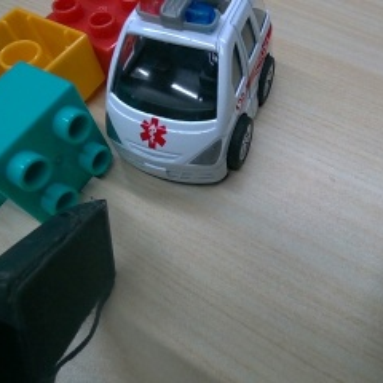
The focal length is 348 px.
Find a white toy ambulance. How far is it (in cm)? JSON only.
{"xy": [192, 88], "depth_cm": 9.5}
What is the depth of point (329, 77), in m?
0.13
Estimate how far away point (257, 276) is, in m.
0.10
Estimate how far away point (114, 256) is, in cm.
9.3
